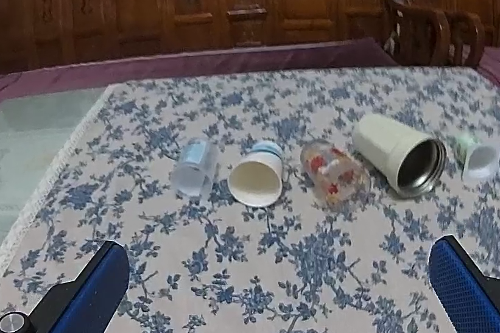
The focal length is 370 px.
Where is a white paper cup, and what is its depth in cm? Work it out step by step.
Position in the image: (255, 175)
Edge pixels: (242, 159), (280, 197)
Apparent span = √((280 - 242)² + (197 - 159)²) = 54 px
Actual span ≈ 7.1 cm
Depth = focal length × actual span / apparent span = 370 × 7.1 / 54 = 48.6 cm
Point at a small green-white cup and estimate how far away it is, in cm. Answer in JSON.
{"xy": [478, 156], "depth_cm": 51.3}
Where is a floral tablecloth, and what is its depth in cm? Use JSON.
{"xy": [281, 301], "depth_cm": 36.2}
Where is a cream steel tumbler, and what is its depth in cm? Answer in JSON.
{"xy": [401, 153], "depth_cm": 46.7}
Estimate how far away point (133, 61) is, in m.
1.434
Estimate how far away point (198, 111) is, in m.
0.751
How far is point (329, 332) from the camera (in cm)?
32.7
